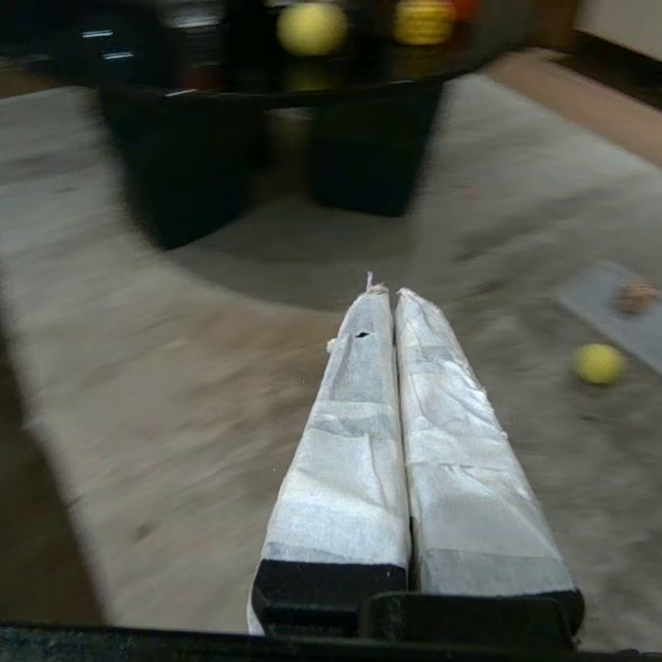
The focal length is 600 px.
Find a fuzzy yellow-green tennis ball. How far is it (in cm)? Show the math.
Pixel: (302, 38)
Edges: (278, 28), (347, 28)
Span in the image = 347 - 278 = 69 px
True span ≈ 9.1 cm
Distance = focal length · true span / span in the image = 600 · 9.1 / 69 = 79.1 cm
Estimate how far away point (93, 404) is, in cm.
93.5
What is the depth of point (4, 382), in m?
0.96
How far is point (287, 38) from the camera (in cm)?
79.7
